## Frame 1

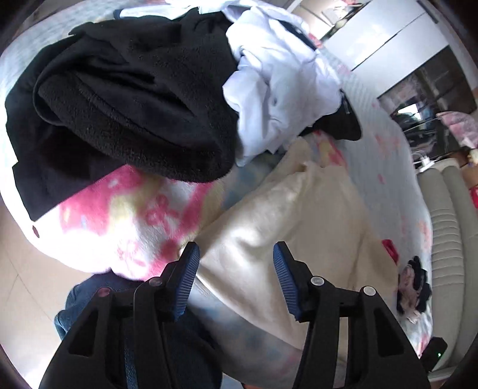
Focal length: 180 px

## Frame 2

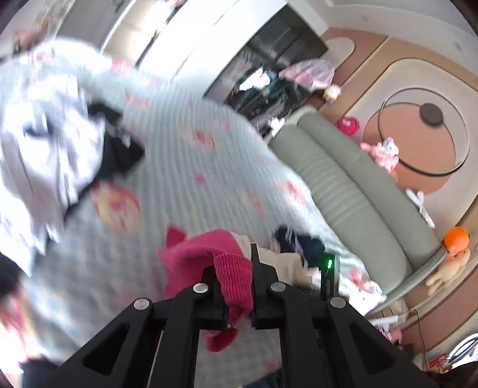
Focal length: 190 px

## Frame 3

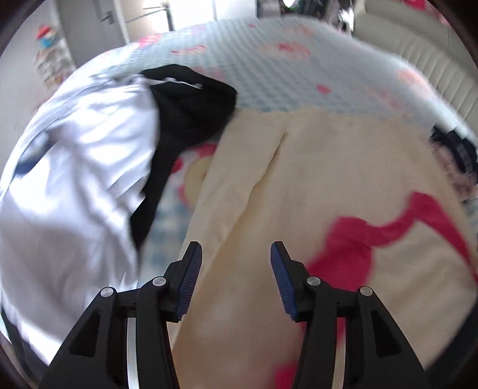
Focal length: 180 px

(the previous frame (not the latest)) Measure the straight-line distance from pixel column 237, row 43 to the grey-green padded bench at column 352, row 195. 1780 millimeters
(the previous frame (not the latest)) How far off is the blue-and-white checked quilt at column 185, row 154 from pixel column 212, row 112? 526 millimeters
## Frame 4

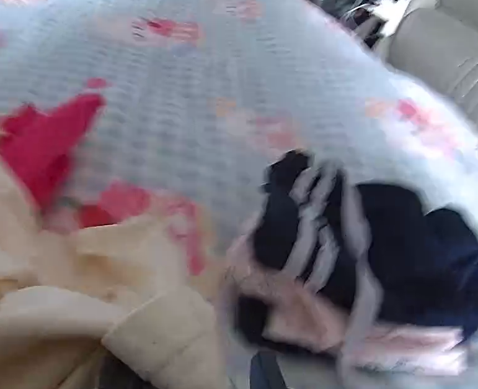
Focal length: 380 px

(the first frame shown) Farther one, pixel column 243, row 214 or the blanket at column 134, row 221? pixel column 243, row 214
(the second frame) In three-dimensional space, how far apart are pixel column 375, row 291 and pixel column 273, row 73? 2241 millimeters
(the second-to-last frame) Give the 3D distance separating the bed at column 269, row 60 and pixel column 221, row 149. 348 millimeters
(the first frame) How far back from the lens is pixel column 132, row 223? 96 millimeters
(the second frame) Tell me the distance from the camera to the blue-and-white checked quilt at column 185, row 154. 649 millimeters
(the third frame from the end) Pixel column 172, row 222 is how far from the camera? 406 millimeters
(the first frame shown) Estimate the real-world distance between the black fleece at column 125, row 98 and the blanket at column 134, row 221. 72 millimeters
